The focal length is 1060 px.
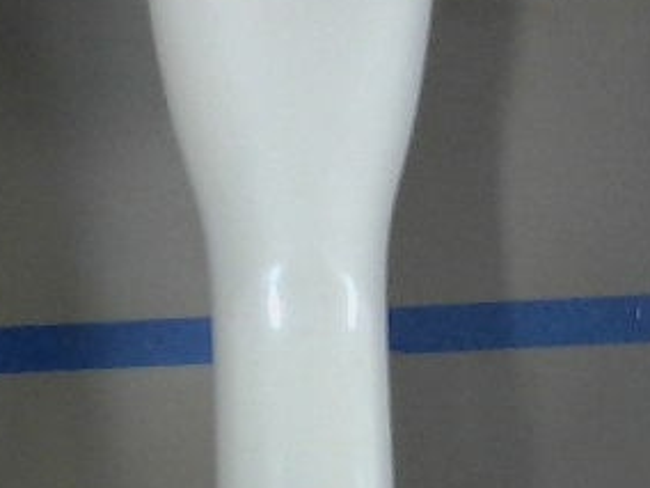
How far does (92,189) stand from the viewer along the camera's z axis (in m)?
0.212

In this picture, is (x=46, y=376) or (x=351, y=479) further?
(x=46, y=376)

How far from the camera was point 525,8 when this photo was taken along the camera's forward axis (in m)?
0.216

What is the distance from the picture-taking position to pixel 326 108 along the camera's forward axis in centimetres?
13.8

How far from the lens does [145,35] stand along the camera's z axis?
0.688 ft

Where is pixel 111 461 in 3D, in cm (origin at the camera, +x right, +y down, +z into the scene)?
(-4.5, 4.6, 21.8)

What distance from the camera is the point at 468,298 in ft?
0.727

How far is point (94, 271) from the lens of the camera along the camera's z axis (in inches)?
8.42

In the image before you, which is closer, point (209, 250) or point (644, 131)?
point (209, 250)

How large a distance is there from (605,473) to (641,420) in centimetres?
1.3

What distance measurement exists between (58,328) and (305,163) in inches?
3.79

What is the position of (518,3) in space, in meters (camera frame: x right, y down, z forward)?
(0.038, -0.047, 0.216)

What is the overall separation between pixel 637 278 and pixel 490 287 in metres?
0.030

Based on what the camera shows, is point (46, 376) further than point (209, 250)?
Yes

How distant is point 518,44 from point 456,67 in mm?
13

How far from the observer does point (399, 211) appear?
0.716 ft

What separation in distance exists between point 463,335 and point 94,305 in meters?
0.076

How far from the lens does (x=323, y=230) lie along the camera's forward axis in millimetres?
138

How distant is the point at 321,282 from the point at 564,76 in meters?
0.101

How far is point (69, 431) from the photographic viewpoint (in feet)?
0.712

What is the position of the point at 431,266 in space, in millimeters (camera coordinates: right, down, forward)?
(21, 5, 220)
